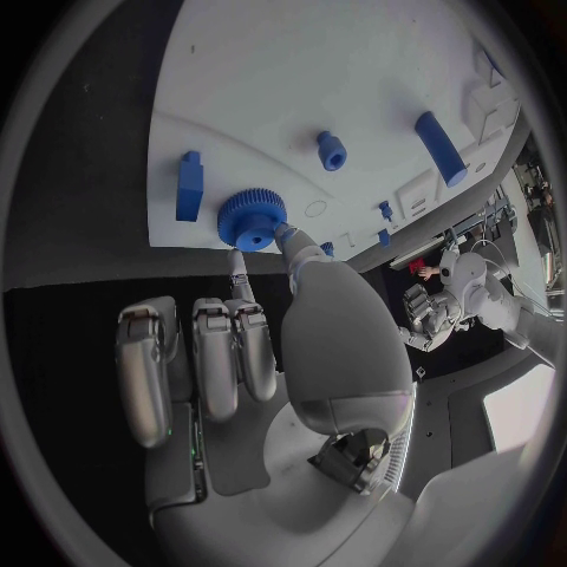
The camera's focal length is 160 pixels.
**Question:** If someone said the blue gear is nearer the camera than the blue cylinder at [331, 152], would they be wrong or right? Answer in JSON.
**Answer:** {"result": "wrong"}

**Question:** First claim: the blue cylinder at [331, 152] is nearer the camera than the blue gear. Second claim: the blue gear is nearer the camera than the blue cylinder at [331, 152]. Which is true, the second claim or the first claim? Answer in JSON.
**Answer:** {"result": "the first claim"}

